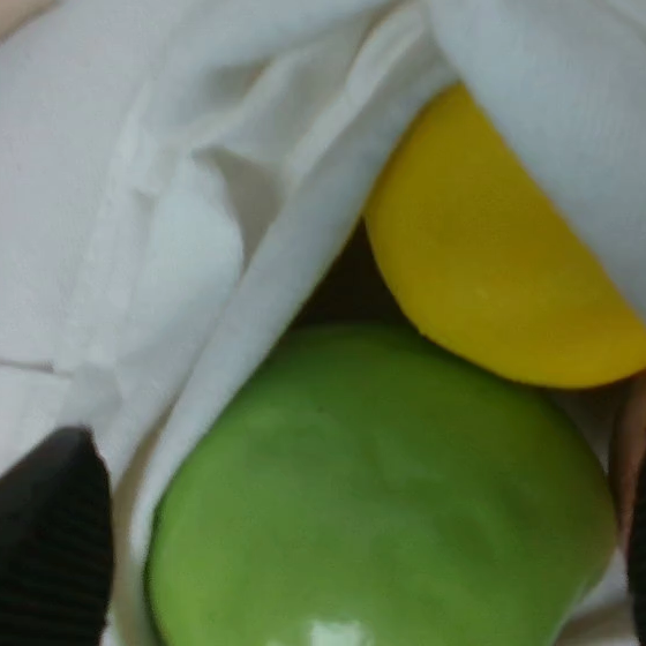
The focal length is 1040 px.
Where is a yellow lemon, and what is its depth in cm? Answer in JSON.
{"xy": [505, 292], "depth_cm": 16.2}
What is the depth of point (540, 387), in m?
0.183
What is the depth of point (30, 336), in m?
0.218
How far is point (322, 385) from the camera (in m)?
0.170
